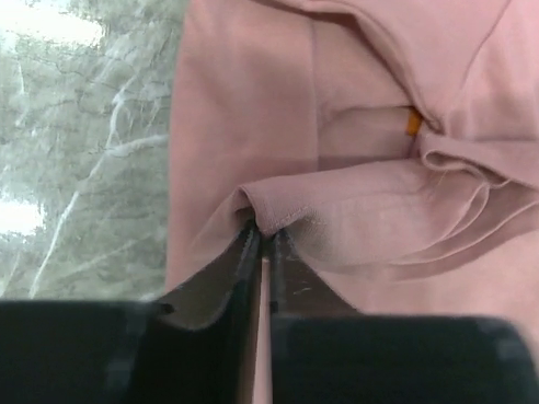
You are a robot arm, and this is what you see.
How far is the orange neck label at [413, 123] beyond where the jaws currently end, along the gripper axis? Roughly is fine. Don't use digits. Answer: Nine centimetres
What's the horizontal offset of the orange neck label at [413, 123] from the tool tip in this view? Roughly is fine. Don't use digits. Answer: Right seven centimetres
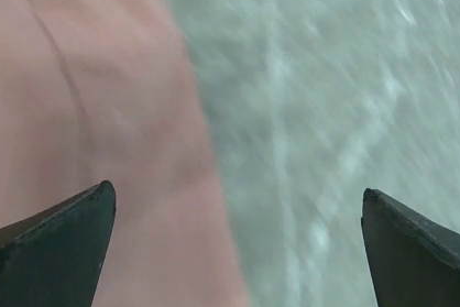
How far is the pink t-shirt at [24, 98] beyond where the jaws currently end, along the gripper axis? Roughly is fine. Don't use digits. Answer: Six centimetres
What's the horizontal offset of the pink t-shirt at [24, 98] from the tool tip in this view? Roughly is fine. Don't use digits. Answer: Left ten centimetres
